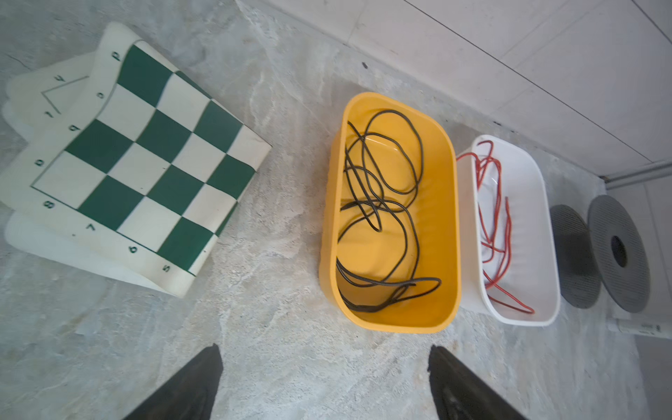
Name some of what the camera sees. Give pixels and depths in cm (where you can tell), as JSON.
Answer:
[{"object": "yellow bin", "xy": [393, 324]}, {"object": "thin black cable", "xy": [414, 233]}, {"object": "folded green chessboard mat", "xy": [145, 163], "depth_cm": 22.4}]

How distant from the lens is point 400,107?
0.943ft

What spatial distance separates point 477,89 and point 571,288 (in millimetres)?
406

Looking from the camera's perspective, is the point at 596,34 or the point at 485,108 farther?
the point at 485,108

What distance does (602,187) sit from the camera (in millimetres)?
594

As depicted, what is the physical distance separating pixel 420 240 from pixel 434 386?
0.257 m

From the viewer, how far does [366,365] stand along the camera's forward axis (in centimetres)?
27.7

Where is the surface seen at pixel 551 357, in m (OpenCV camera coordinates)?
(0.392, 0.215, 0.403)

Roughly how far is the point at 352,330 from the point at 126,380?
217mm

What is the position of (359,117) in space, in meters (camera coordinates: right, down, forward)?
(0.044, -0.125, 0.294)

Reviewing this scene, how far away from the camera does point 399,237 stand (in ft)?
1.060

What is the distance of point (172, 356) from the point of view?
21.1cm

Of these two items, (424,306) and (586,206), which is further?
(586,206)

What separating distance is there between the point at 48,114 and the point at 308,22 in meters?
0.330

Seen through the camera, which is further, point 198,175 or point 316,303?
point 316,303

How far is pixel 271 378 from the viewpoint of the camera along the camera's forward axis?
237 mm

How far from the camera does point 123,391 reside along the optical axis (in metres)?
0.195

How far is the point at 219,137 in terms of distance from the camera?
0.801ft
